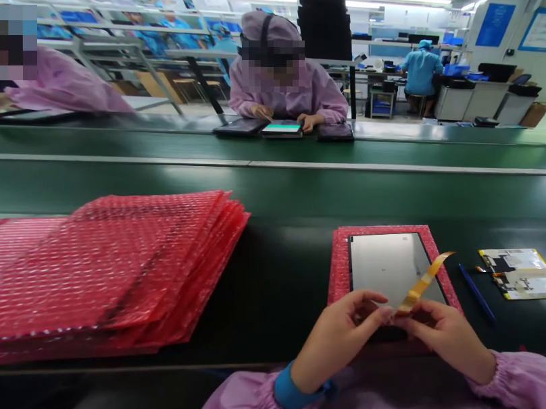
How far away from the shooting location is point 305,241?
4.270 ft

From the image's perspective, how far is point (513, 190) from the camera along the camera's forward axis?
25.04 inches

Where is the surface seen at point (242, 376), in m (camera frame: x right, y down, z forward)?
(-0.035, 0.262, 0.270)

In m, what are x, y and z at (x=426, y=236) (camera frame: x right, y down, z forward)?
(0.292, 0.084, 0.357)

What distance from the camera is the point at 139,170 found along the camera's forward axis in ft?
4.831

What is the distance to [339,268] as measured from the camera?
363 millimetres

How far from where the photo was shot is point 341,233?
1.427 feet

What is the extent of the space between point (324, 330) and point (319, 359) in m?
0.032

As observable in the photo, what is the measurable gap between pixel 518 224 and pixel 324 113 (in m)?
1.239

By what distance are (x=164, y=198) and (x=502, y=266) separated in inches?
24.83

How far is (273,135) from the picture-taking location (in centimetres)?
100.5

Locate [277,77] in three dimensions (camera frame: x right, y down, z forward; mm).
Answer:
(34, -705, 1066)

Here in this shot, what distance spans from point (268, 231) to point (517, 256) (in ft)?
3.883

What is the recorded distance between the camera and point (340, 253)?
0.392 m

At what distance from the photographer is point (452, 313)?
0.604 feet

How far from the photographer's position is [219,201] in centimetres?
46.9

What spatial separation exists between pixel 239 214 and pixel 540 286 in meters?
0.586
